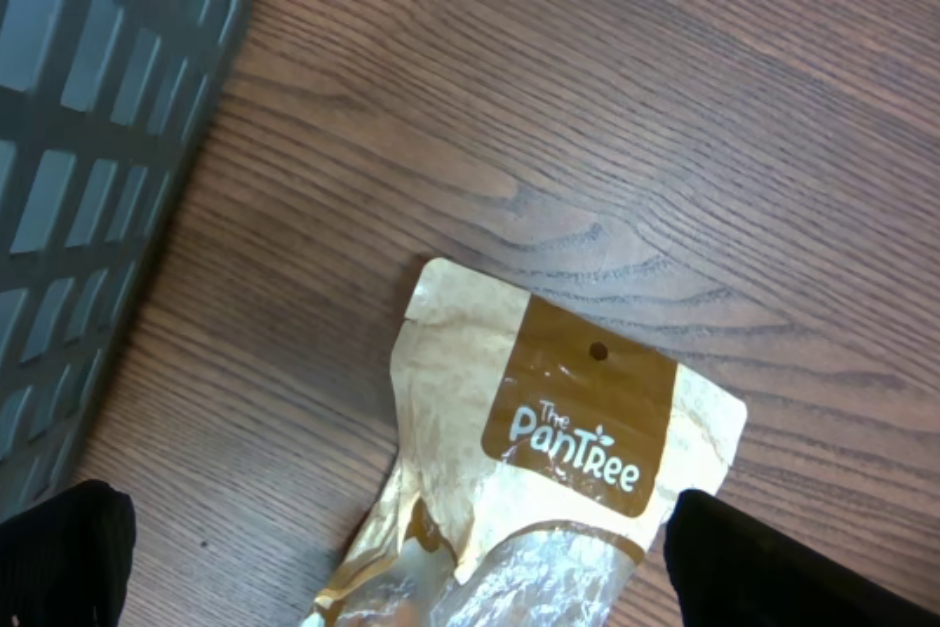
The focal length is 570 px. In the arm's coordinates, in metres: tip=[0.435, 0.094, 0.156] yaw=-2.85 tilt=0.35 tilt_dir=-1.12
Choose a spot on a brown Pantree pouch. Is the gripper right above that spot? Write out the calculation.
Brown Pantree pouch: pixel (563, 427)
Spot straight below the gripper: (409, 364)
Gap right in the picture ≈ 0.058 m
Gap up in the picture ≈ -0.020 m
Picture right, in the arm's axes = (cos(yaw), sin(yaw)) = (cos(-2.85), sin(-2.85)) = (-0.958, -0.287)
Picture up, in the arm's axes = (-sin(yaw), cos(yaw)) = (0.287, -0.958)
Move = gap right × picture right + gap up × picture up = 0.058 × (-0.958, -0.287) + (-0.020) × (0.287, -0.958) = (-0.061, 0.003) m
Target = tip + move = (0.435, 0.094) + (-0.061, 0.003) = (0.374, 0.097) m
Distance to move = √((-0.061)² + 0.003²) = 0.061 m
Lined up (within 0.02 m)? 0.061 ≥ 0.02, so no
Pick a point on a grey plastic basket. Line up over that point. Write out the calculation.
Grey plastic basket: pixel (26, 105)
Spot straight below the gripper: (409, 364)
Gap right in the picture ≈ -0.075 m
Gap up in the picture ≈ 0.071 m
Picture right, in the arm's axes = (cos(yaw), sin(yaw)) = (cos(-2.85), sin(-2.85)) = (-0.958, -0.287)
Picture up, in the arm's axes = (-sin(yaw), cos(yaw)) = (0.287, -0.958)
Move = gap right × picture right + gap up × picture up = -0.075 × (-0.958, -0.287) + 0.071 × (0.287, -0.958) = (0.092, -0.046) m
Target = tip + move = (0.435, 0.094) + (0.092, -0.046) = (0.527, 0.048) m
Distance to move = √(0.092² + (-0.046)²) = 0.103 m
Lined up already (within 0.02 m)? 0.103 ≥ 0.02, so no
